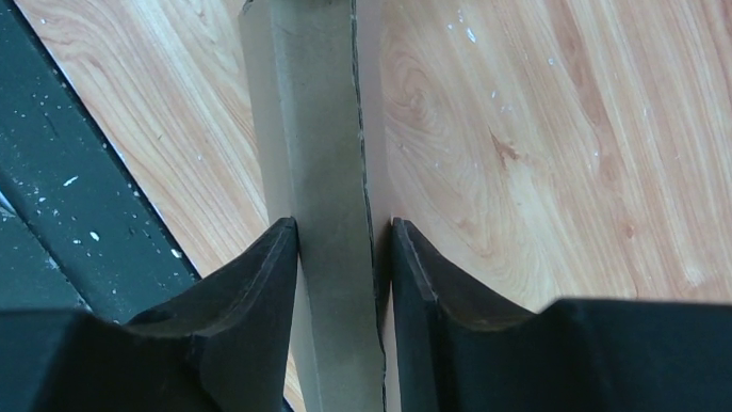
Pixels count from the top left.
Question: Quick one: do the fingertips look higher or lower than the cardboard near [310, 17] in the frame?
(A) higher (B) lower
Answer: (B)

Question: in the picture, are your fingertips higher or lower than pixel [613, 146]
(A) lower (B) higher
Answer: (A)

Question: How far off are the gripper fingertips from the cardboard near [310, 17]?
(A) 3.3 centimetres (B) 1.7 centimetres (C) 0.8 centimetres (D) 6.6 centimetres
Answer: (D)

